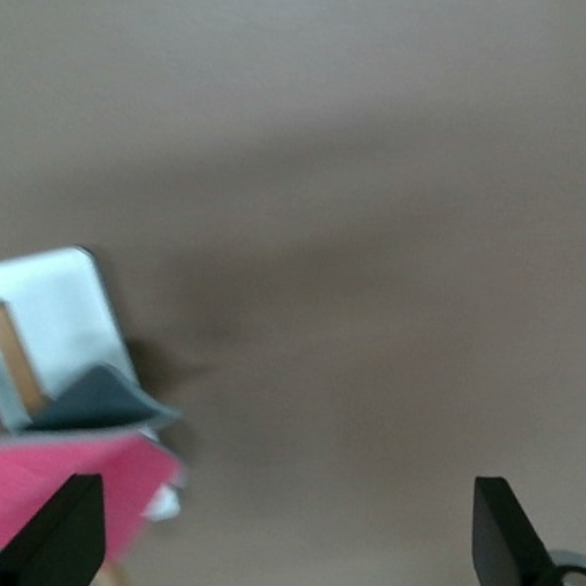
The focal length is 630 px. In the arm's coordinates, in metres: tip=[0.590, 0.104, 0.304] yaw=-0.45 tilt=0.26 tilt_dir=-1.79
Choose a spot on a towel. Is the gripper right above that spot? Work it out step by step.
Towel: pixel (7, 489)
Where the gripper would land: (291, 194)
Offset right in the image ≈ -0.169 m
Offset up in the image ≈ -0.131 m
Image right, in the arm's axes = (cos(yaw), sin(yaw)) = (cos(-0.45), sin(-0.45)) = (0.900, -0.435)
Image up, in the arm's axes = (-sin(yaw), cos(yaw)) = (0.435, 0.900)
Move = offset right * image right + offset up * image up = -0.169 * (0.900, -0.435) + (-0.131) * (0.435, 0.900) = (-0.209, -0.044) m
Goal = tip + move = (0.590, 0.104) + (-0.209, -0.044) = (0.381, 0.060) m
Length of the move = sqrt((-0.209)^2 + (-0.044)^2) = 0.214 m
Lined up (within 0.02 m)? 0.214 >= 0.02, so no
